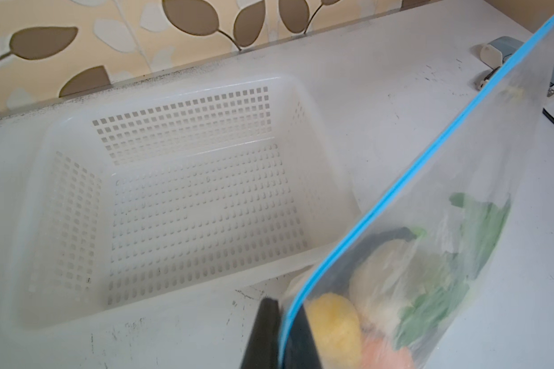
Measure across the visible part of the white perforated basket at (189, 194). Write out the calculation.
Actual span ≈ 34.8 cm
Opposite edges: (19, 224), (340, 169)
Apparent span = √((340 − 19)² + (224 − 169)²) = 326 px
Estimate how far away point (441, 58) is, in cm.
63.1
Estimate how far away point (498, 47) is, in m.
0.588
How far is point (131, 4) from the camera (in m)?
0.528
